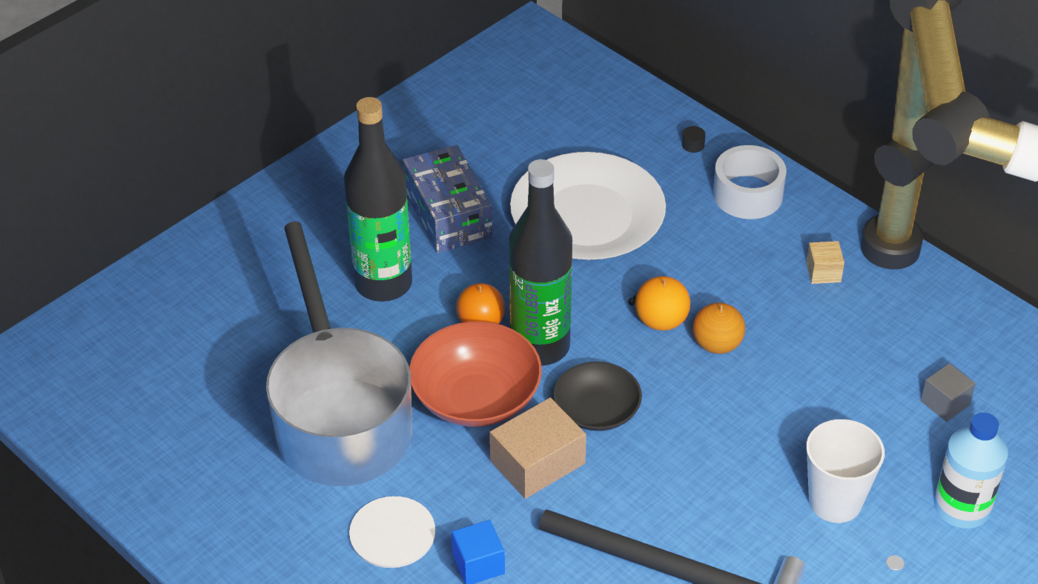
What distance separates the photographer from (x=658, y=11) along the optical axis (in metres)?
2.800

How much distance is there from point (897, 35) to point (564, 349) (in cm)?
61.1

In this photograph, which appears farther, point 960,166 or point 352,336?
point 960,166

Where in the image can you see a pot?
[337,393]

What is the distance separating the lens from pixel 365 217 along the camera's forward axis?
2.322 m

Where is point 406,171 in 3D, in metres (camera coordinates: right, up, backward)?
(-0.151, 0.162, -2.524)

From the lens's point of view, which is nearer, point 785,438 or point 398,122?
point 785,438

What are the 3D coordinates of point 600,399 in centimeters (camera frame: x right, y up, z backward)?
(10.0, -13.3, -230.8)

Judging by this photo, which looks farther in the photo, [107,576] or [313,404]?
[107,576]

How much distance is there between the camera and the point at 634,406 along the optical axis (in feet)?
7.498

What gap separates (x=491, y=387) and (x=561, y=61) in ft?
2.109

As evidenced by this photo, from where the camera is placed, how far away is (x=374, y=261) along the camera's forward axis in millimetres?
2377

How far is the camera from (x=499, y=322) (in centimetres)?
237.8

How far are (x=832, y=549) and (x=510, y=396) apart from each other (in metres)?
0.435

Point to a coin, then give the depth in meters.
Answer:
[895, 562], 2.141 meters

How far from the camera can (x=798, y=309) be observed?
2416mm

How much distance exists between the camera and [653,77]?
2736 mm

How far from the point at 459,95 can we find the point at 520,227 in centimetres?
54.2

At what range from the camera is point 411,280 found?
244.3 cm
